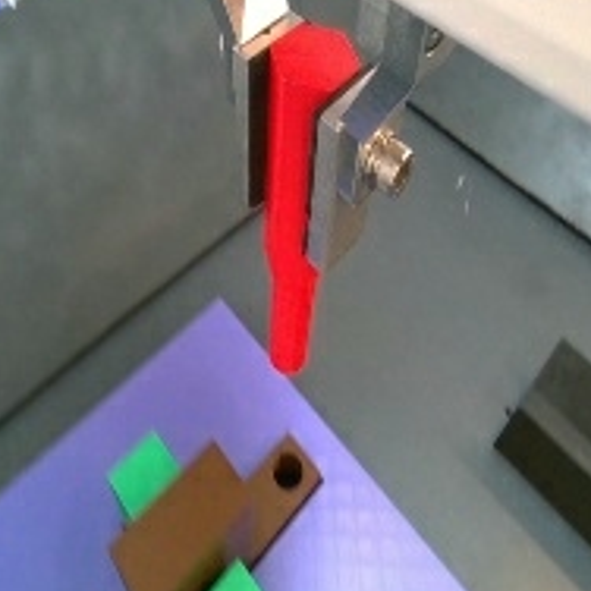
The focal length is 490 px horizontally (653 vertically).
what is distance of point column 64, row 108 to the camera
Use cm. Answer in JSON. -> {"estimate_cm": 38.7}
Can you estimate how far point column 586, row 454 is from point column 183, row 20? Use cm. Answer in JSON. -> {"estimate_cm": 43.8}
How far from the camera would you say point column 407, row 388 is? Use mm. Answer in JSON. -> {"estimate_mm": 419}
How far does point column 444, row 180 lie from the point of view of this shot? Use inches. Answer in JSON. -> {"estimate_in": 21.9}
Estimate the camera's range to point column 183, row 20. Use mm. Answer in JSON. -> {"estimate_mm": 447}
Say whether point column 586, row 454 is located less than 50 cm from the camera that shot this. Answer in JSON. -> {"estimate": true}
